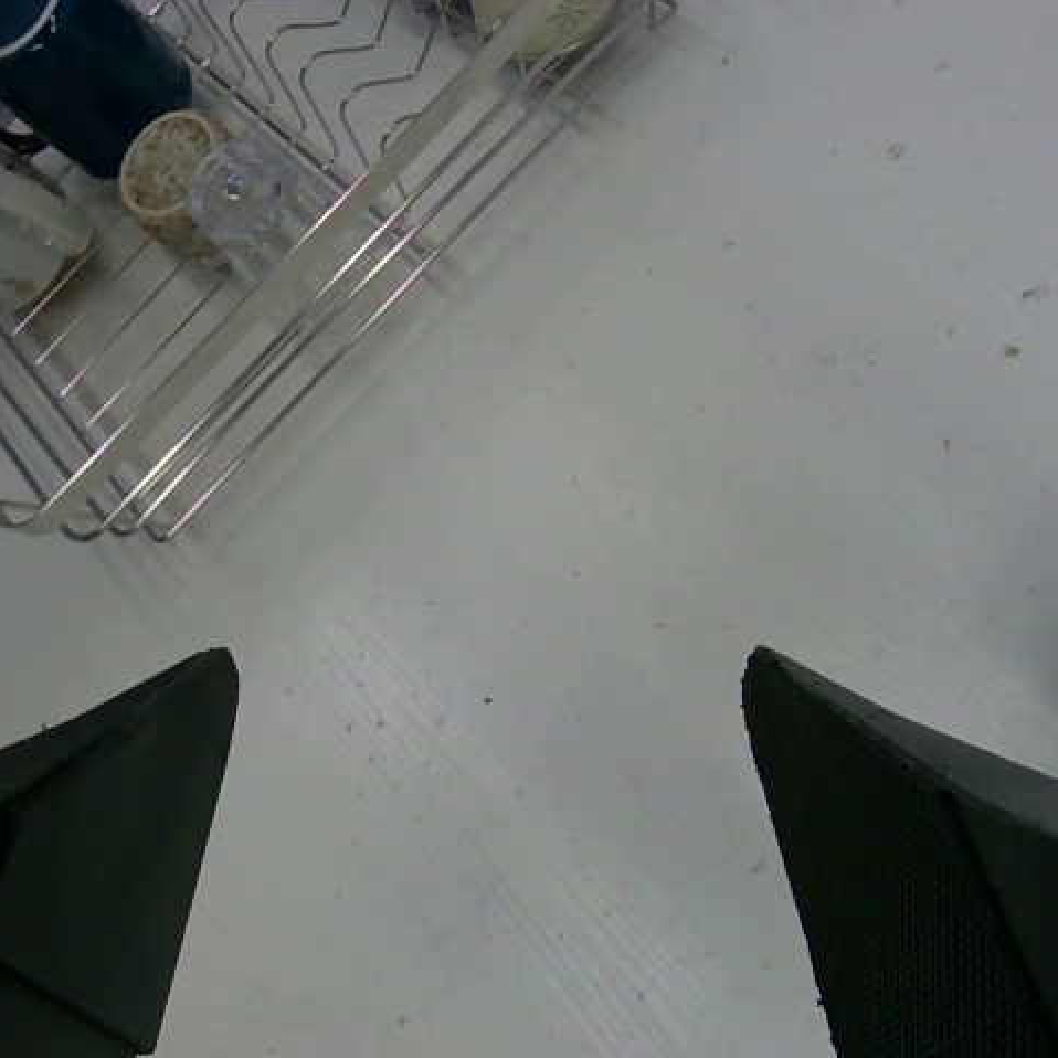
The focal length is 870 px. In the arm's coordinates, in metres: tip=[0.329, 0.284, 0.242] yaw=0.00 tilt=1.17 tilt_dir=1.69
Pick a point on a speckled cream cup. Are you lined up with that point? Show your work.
Speckled cream cup: at (168, 151)
Where the gripper would land, going straight down: (651, 729)
Gap right in the picture ≈ -0.213 m
Gap up in the picture ≈ 0.282 m
Picture right, in the arm's axes = (cos(yaw), sin(yaw)) = (cos(0.00), sin(0.00)) = (1.000, 0.000)
Picture up, in the arm's axes = (-sin(yaw), cos(yaw)) = (0.000, 1.000)
Move = gap right * picture right + gap up * picture up = -0.213 * (1.000, 0.000) + 0.282 * (0.000, 1.000) = (-0.213, 0.282) m
New position = tip + move = (0.329, 0.284) + (-0.213, 0.282) = (0.116, 0.566) m
Distance to move = sqrt((-0.213)^2 + 0.282^2) = 0.353 m
Lined up (within 0.02 m)? 0.353 >= 0.02, so no
